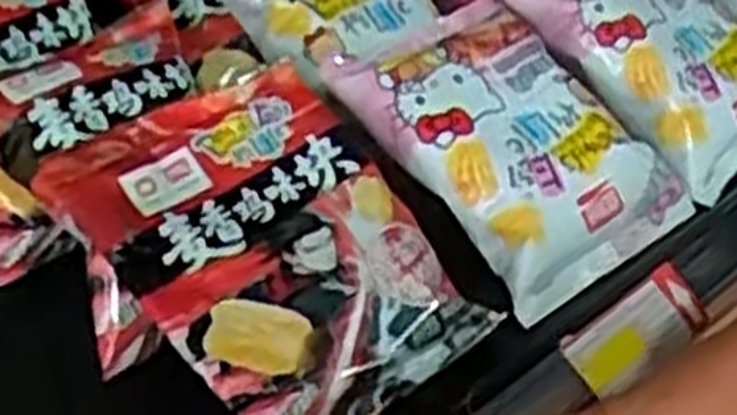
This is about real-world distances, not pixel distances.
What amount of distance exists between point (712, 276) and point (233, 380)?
0.278m

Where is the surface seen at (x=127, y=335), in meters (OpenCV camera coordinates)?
(-0.112, 0.059, 0.570)

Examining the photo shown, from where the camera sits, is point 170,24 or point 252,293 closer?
point 252,293

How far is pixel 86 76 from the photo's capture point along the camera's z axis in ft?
1.996

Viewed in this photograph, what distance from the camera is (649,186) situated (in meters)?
0.656

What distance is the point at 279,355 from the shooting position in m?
0.538

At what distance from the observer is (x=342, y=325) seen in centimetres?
54.5

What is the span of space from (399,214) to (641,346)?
0.453ft

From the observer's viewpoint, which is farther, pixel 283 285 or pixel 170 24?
pixel 170 24

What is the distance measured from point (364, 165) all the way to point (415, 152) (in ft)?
0.138

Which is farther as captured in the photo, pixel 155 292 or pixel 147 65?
pixel 147 65

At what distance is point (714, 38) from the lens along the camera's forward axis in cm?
73.2

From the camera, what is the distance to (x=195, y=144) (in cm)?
58.4

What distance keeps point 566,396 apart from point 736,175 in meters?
0.208

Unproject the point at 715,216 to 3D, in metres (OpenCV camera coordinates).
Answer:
(0.194, 0.005, 0.678)

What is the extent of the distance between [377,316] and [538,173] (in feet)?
0.401

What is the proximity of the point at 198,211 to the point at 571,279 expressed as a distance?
0.623 ft

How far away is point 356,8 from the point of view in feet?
2.364

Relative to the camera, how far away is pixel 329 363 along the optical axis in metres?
0.538

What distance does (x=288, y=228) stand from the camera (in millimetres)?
581

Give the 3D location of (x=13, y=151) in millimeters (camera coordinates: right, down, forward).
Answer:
(-171, -27, 595)
